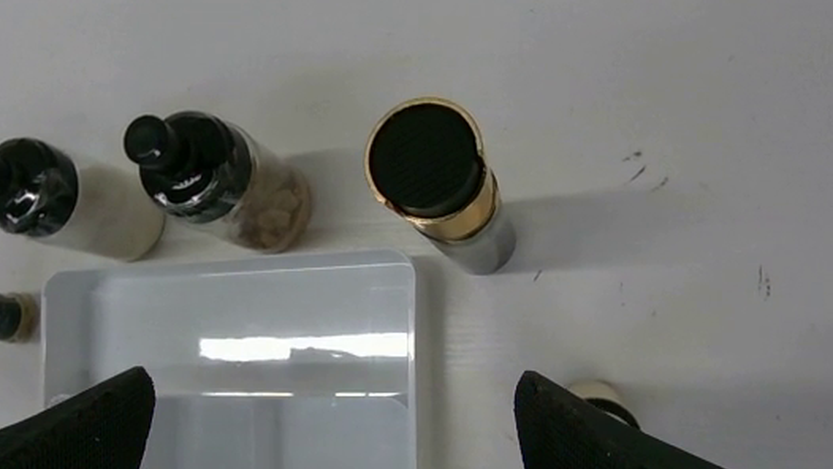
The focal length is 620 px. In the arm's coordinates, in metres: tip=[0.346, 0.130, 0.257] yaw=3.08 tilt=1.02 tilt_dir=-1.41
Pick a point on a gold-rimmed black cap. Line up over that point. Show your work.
Gold-rimmed black cap: pixel (436, 181)
Spot straight below the gripper: (485, 377)
Offset right in the image ≈ 0.010 m, after correcting for the viewing angle (in raw pixels, the point is left of the landing spot)
Offset up in the image ≈ 0.070 m
Image right, in the arm's axes = (cos(yaw), sin(yaw)) = (cos(3.08), sin(3.08)) = (-0.998, 0.062)
Image up, in the arm's axes = (-sin(yaw), cos(yaw)) = (-0.062, -0.998)
Move = offset right · image right + offset up · image up = 0.010 · (-0.998, 0.062) + 0.070 · (-0.062, -0.998) = (-0.014, -0.069) m
Goal = tip + move = (0.346, 0.130) + (-0.014, -0.069) = (0.332, 0.061) m
Distance to move = √((-0.014)² + (-0.069)²) = 0.070 m
Lined up before the move (within 0.02 m)? 0.070 ≥ 0.02, so no
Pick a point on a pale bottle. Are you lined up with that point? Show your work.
Pale bottle: pixel (41, 200)
Spot straight below the gripper: (485, 377)
Offset right in the image ≈ -0.235 m
Offset up in the image ≈ 0.101 m
Image right, in the arm's axes = (cos(yaw), sin(yaw)) = (cos(3.08), sin(3.08)) = (-0.998, 0.062)
Image up, in the arm's axes = (-sin(yaw), cos(yaw)) = (-0.062, -0.998)
Move = offset right · image right + offset up · image up = -0.235 · (-0.998, 0.062) + 0.101 · (-0.062, -0.998) = (0.228, -0.115) m
Goal = tip + move = (0.346, 0.130) + (0.228, -0.115) = (0.574, 0.015) m
Distance to move = √(0.228² + (-0.115)²) = 0.255 m
Lined up (within 0.02 m)? 0.255 ≥ 0.02, so no
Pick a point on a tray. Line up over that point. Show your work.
Tray: pixel (232, 403)
Spot straight below the gripper: (485, 377)
Offset right in the image ≈ -0.170 m
Offset up in the image ≈ -0.019 m
Image right, in the arm's axes = (cos(yaw), sin(yaw)) = (cos(3.08), sin(3.08)) = (-0.998, 0.062)
Image up, in the arm's axes = (-sin(yaw), cos(yaw)) = (-0.062, -0.998)
Move = offset right · image right + offset up · image up = -0.170 · (-0.998, 0.062) + (-0.019) · (-0.062, -0.998) = (0.171, 0.008) m
Goal = tip + move = (0.346, 0.130) + (0.171, 0.008) = (0.517, 0.138) m
Distance to move = √(0.171² + 0.008²) = 0.171 m
Lined up before the move (within 0.02 m)? 0.171 ≥ 0.02, so no
